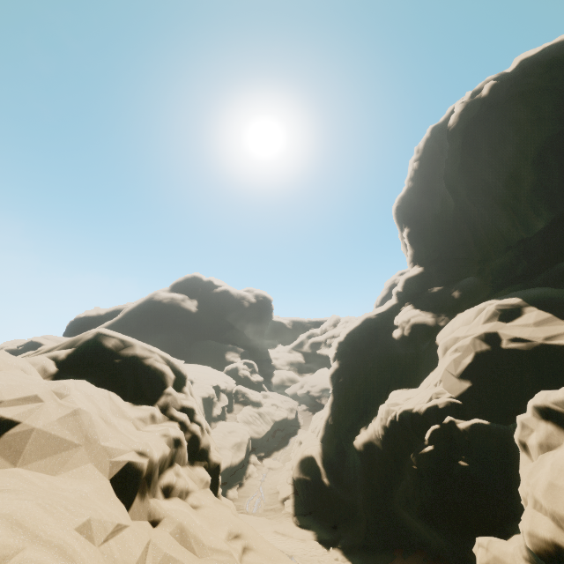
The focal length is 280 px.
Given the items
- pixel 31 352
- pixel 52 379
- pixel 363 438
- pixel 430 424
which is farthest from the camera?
pixel 363 438

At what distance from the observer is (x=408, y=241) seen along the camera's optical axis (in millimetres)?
35000

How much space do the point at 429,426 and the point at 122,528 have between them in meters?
19.0

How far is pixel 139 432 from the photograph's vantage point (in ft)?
21.1

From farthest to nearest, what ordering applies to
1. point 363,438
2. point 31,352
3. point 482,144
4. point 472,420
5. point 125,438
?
1. point 482,144
2. point 363,438
3. point 472,420
4. point 31,352
5. point 125,438

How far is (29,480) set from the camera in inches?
141

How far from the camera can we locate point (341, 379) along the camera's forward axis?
29625 mm

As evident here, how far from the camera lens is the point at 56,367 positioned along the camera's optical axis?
7.20 m

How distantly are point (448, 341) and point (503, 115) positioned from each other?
72.9 ft

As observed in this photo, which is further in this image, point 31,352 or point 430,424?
point 430,424

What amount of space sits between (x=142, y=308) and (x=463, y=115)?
75.9 m

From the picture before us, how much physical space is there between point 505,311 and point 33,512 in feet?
78.1

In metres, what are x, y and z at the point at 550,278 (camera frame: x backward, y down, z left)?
(-21.98, -0.31, -20.92)

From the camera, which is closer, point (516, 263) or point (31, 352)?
point (31, 352)

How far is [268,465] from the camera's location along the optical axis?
3788 centimetres

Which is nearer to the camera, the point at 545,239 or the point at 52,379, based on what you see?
the point at 52,379

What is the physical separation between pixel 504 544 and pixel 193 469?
43.5ft

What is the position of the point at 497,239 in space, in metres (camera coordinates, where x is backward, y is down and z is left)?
(-29.31, -4.44, -22.40)

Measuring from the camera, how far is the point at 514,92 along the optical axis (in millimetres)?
26281

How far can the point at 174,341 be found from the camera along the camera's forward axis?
222ft

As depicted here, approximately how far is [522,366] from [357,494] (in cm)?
1841

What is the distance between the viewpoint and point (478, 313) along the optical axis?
67.4 feet

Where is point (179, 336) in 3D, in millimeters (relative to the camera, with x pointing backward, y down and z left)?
(-68938, 13249, 25098)
